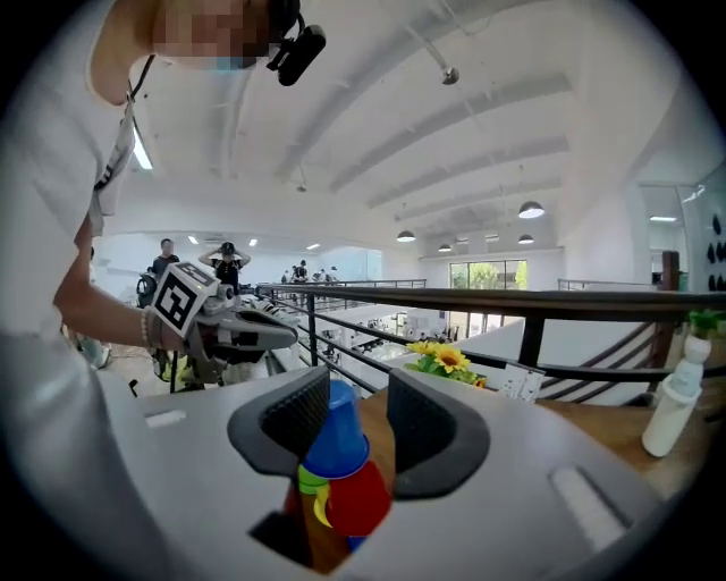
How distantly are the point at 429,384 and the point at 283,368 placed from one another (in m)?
2.19

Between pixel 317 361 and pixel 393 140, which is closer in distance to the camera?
pixel 317 361

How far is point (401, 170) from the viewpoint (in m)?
3.46

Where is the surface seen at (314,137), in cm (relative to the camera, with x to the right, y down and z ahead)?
(-79.7, -261.7, 245.1)

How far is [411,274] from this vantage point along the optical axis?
5843 millimetres

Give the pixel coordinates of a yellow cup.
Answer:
(319, 504)

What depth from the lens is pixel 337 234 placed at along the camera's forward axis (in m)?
4.76

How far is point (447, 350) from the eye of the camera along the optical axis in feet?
1.26

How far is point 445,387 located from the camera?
2.68 inches

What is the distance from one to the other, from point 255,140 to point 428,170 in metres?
3.62

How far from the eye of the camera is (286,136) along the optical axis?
2328 millimetres

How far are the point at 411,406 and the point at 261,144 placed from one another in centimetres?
393.8

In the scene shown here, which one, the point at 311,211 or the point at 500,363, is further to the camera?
the point at 311,211

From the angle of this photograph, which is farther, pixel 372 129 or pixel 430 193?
pixel 430 193

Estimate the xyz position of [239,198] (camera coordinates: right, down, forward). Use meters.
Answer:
(-2.705, -1.960, 3.171)

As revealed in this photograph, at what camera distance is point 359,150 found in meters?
2.92

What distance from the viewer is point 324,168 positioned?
339.1cm

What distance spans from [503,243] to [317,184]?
226.88 inches
